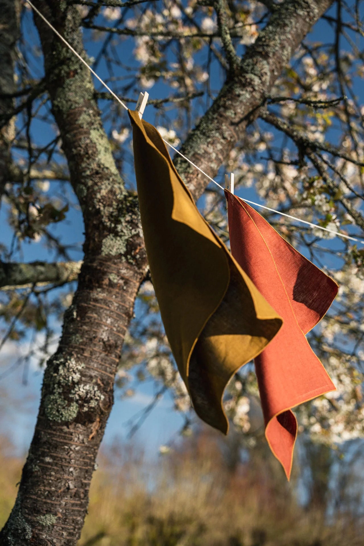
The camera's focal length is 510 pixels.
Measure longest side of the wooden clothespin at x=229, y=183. 65 mm
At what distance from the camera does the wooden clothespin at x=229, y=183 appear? 932 mm
